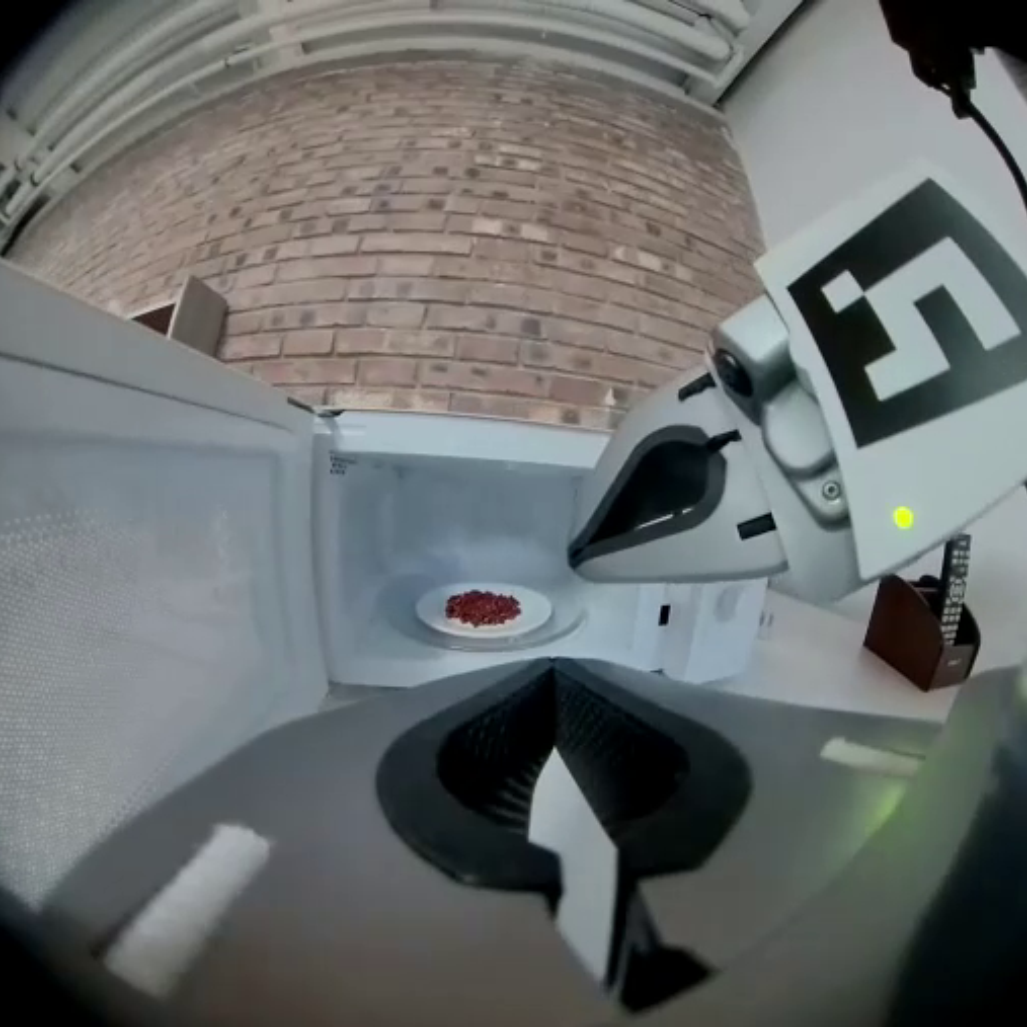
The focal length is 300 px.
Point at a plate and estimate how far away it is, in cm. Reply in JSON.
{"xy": [535, 610], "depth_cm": 33.1}
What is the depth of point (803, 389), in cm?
7.1
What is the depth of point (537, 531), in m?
0.516
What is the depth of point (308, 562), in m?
0.194
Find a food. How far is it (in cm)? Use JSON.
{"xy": [477, 606], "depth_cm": 32.7}
